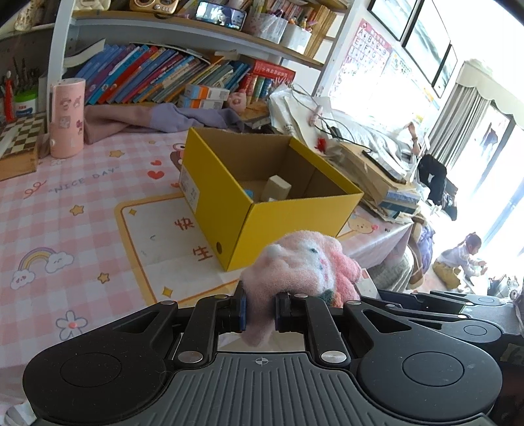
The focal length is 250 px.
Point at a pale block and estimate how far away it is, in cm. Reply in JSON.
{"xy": [276, 188], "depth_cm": 44.7}
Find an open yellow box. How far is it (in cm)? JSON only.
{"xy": [272, 217], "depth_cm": 28.5}
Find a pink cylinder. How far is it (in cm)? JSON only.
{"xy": [66, 118], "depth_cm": 32.5}
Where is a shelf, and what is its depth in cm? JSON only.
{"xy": [196, 22], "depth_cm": 48.1}
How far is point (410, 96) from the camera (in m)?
1.827
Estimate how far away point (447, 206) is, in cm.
232.9
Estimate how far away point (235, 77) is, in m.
0.747
